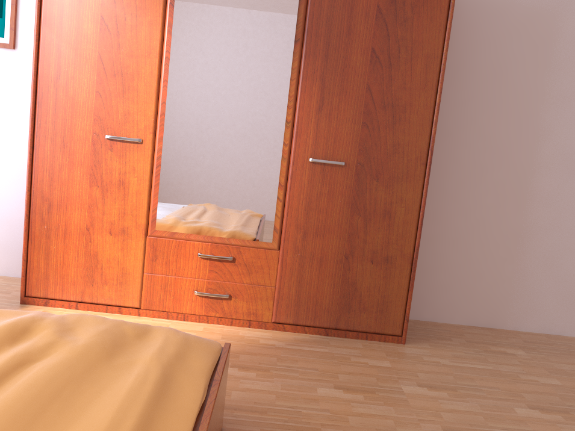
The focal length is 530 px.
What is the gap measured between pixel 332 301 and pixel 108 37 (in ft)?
5.68

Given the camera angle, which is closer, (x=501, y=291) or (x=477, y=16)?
(x=477, y=16)

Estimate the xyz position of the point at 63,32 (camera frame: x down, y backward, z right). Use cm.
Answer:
(-89, -260, -109)

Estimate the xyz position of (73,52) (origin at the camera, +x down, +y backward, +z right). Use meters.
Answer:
(-0.80, -2.61, -1.04)

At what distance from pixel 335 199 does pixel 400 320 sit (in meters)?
0.73

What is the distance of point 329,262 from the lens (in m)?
2.75

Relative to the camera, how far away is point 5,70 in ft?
10.1

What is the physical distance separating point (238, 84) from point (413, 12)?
92 cm

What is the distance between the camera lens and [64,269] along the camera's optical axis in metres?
2.75

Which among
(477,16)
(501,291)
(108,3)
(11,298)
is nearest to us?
(108,3)

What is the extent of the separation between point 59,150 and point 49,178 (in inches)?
5.9

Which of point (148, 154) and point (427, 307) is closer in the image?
point (148, 154)

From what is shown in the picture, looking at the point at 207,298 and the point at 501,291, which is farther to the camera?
the point at 501,291

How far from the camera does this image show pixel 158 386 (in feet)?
4.34

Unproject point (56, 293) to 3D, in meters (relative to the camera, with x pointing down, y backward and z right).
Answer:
(0.40, -2.76, -1.19)

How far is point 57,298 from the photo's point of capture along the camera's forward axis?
277 centimetres

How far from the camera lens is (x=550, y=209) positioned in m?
3.19

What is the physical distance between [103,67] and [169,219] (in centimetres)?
81

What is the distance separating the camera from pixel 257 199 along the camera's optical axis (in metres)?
2.70

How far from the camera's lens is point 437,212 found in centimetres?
319

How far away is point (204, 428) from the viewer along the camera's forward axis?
1.22 metres

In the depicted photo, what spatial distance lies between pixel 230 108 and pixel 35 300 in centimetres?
141

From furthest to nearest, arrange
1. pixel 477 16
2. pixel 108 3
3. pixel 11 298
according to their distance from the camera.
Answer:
pixel 477 16 → pixel 11 298 → pixel 108 3
